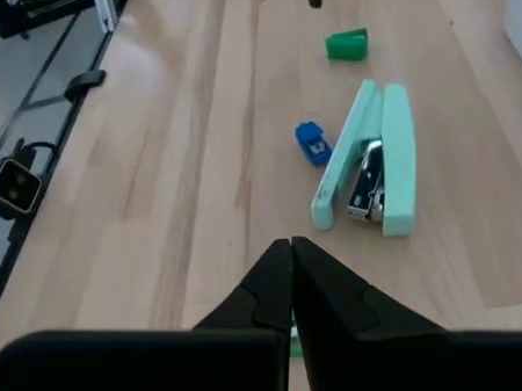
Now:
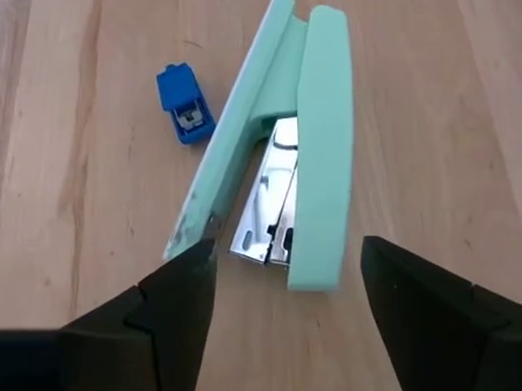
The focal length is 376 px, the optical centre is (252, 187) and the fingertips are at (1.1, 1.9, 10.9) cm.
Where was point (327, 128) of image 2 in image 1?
[400, 142]
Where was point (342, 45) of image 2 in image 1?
[405, 101]
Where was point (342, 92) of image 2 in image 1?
[407, 124]
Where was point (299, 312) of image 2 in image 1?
[391, 250]
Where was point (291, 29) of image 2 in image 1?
[374, 97]
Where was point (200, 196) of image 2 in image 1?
[330, 176]
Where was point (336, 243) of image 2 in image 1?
[411, 195]
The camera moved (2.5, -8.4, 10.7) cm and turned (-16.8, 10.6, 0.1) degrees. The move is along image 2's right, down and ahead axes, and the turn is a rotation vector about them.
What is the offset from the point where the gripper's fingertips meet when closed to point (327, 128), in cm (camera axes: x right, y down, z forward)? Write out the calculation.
Match in image 1: (400, 142)
Lens distortion: small
With the camera's turn undone = (400, 142) rotated by (16.8, -10.6, -0.1) degrees = (332, 28)
Shift in y = 28 - 128 = -100 px
Pixels from centre = 28 - 187 = -159 px
Depth = (focal length * move down - pixels from centre * move ahead) / shift = (376 * (-8.4) - (-159) * 10.7) / (-100) = (-3158.4 - (-1701.3)) / (-100) = -1457.1 / (-100) = 14.6 cm
Right of the camera = (x - centre x) * depth / focal length = (327 - 252) * 14.6 / 376 = 2.9 cm
Down from the camera = (y - centre y) * depth / focal length = (128 - 187) * 14.6 / 376 = -2.3 cm
From the fingertips = (right, down, depth) - fingertips = (2.9, -2.3, 14.6) - (1.1, 1.9, 10.9) = (1.8, -4.2, 3.7) cm
Is that point where the fingertips would close? no
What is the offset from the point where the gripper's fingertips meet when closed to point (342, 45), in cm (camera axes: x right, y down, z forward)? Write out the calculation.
Match in image 1: (405, 101)
Lens distortion: small
With the camera's turn undone = (405, 101) rotated by (16.8, -10.6, -0.1) degrees = (341, -18)
Shift in y = -18 - 45 = -63 px
Pixels from centre = -18 - 187 = -205 px
Depth = (focal length * move down - pixels from centre * move ahead) / shift = (376 * (-8.4) - (-205) * 10.7) / (-63) = (-3158.4 - (-2193.5)) / (-63) = -964.9 / (-63) = 15.3 cm
Right of the camera = (x - centre x) * depth / focal length = (342 - 252) * 15.3 / 376 = 3.7 cm
Down from the camera = (y - centre y) * depth / focal length = (45 - 187) * 15.3 / 376 = -5.8 cm
From the fingertips = (right, down, depth) - fingertips = (3.7, -5.8, 15.3) - (1.1, 1.9, 10.9) = (2.6, -7.7, 4.4) cm
Is that point where the fingertips would close? no
